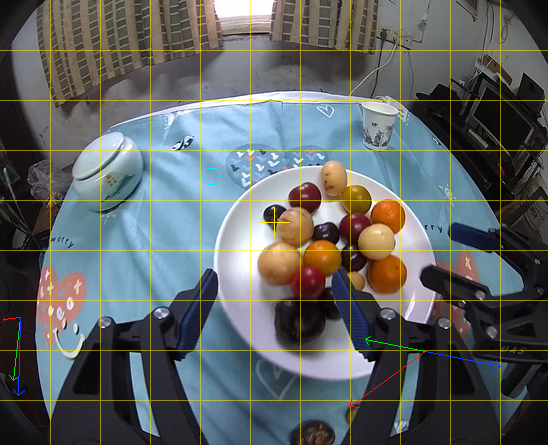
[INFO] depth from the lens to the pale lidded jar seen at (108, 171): 0.227 m
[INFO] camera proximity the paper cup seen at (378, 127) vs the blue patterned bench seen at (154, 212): The blue patterned bench
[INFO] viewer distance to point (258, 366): 0.165 m
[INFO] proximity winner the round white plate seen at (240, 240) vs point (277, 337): Point (277, 337)
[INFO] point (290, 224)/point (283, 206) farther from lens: Point (283, 206)
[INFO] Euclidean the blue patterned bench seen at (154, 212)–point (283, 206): 0.181 m
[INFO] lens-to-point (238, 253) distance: 0.220 m
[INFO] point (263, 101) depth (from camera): 0.433 m
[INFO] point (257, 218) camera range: 0.247 m
